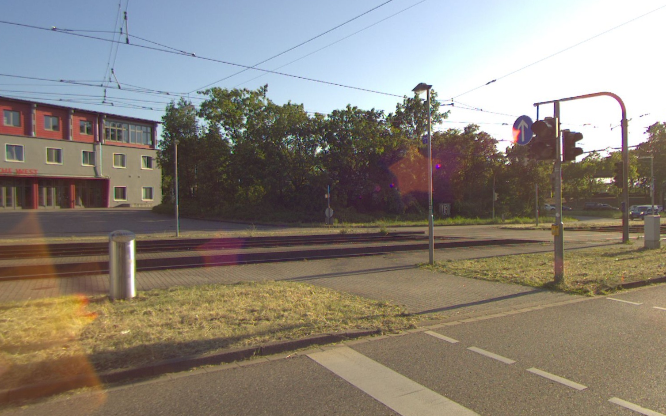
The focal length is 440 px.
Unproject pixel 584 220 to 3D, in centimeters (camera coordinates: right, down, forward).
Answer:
(2083, 98, 3564)

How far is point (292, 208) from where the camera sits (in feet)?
134

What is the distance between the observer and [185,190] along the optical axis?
1890 inches

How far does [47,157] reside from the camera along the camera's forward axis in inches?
2050

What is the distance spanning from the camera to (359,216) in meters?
41.4

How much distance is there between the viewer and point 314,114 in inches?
1919

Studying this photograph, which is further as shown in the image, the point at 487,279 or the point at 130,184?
the point at 130,184

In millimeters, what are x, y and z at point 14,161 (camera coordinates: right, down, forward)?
(-35519, -4972, 49169)

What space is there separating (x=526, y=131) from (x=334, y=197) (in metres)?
34.6

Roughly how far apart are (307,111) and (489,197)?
80.4 ft

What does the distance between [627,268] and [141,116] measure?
63.6 metres

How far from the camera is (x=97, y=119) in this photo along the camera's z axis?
57.3 metres

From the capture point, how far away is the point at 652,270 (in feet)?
30.3

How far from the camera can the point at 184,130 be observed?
46414 mm

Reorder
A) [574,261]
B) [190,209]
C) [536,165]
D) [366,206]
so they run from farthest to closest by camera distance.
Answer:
[536,165] > [366,206] > [190,209] > [574,261]

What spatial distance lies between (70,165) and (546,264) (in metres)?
57.9

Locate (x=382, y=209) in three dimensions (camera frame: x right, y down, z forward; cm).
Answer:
(515, 10, 4500)

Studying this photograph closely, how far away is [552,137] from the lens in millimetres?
7959

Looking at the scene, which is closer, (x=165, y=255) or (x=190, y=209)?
(x=165, y=255)

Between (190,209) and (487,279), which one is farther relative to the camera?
(190,209)

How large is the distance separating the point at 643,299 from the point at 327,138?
3995 cm

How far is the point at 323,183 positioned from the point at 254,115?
11.2 m

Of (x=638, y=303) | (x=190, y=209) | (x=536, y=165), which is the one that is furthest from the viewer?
(x=536, y=165)
